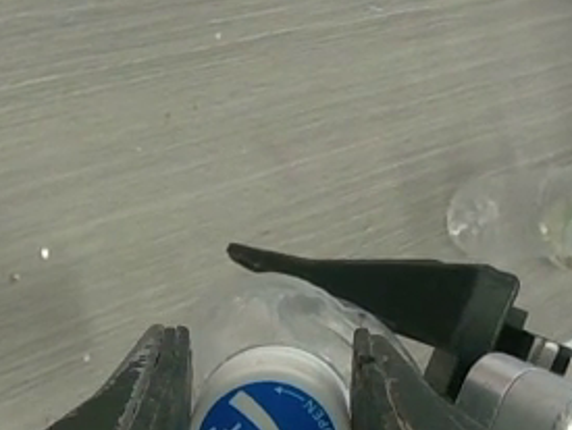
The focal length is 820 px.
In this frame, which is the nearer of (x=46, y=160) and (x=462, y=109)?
(x=46, y=160)

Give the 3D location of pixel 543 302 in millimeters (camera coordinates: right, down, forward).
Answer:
(209, 71, 657)

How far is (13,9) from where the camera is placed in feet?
1.459

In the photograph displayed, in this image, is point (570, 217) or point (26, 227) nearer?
point (26, 227)

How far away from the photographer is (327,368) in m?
0.123

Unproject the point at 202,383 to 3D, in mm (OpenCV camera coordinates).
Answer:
(-11, 23, 112)

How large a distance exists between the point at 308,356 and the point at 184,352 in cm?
1.9

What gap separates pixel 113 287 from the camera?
46.3 centimetres

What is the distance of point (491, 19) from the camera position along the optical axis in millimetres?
647

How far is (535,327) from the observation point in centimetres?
65.1

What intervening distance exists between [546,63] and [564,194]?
0.655 ft

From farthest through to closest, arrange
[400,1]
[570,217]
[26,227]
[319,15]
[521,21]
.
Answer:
[521,21]
[400,1]
[319,15]
[570,217]
[26,227]

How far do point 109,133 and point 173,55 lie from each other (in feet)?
0.214

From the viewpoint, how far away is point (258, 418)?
0.117m

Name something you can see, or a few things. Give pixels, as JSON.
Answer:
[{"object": "clear bottle", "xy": [283, 316]}]

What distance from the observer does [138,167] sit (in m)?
0.476

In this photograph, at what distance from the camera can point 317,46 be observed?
55.2cm

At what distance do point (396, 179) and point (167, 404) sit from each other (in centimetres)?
49.0
